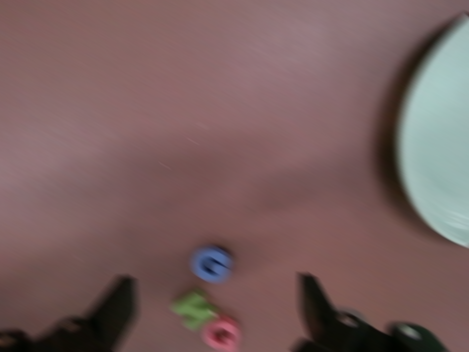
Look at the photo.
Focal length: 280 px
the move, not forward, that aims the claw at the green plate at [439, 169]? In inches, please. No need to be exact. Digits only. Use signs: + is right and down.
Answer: (+7, -2)
